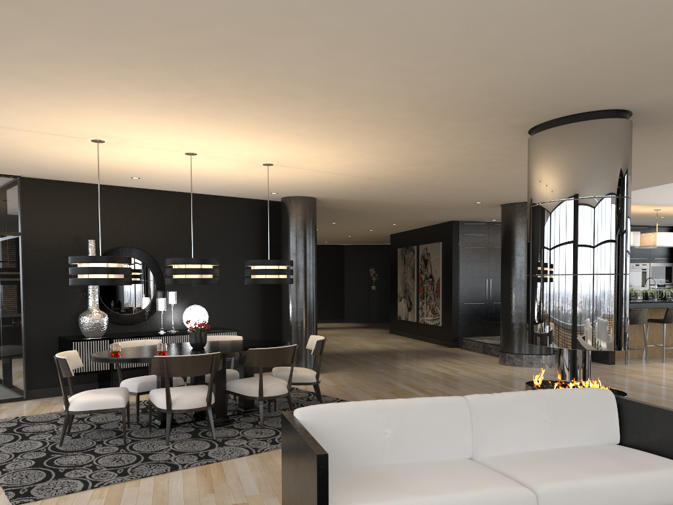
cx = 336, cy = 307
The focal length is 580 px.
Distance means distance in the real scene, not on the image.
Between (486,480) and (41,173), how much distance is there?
251 inches

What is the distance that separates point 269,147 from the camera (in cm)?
561

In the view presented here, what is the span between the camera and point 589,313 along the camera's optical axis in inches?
178

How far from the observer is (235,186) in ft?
25.8

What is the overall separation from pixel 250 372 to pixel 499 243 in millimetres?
8113

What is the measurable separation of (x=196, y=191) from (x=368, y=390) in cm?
373

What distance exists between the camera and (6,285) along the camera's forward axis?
699cm

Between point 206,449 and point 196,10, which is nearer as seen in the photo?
point 196,10

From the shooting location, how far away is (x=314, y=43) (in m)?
3.16

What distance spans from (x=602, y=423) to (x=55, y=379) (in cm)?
649

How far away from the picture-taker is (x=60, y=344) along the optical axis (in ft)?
24.0

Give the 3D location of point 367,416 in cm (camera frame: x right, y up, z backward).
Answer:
(16, -56, -301)

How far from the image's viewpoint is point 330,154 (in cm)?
590

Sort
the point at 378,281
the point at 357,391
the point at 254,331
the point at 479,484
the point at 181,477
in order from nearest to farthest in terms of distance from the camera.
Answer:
the point at 479,484 < the point at 181,477 < the point at 357,391 < the point at 254,331 < the point at 378,281

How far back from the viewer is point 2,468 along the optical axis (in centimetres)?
445

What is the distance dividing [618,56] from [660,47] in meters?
0.21

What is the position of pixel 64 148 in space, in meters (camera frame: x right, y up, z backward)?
(-2.62, 1.54, -5.59)

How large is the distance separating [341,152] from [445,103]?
1777 millimetres

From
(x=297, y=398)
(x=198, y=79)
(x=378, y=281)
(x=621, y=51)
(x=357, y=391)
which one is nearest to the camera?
(x=621, y=51)

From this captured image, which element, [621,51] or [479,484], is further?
[621,51]

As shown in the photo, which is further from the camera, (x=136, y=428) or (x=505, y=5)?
(x=136, y=428)

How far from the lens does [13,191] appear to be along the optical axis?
700 cm

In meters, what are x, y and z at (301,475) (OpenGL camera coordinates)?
(-0.16, -0.75, -2.61)
